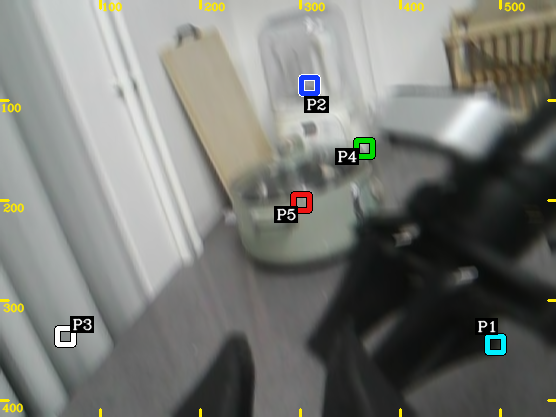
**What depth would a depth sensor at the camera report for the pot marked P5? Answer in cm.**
87.1

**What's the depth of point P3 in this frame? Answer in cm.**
83.1

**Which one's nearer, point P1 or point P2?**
point P1

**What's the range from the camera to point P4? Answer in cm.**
127.7

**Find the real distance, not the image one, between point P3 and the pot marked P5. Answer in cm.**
38.8

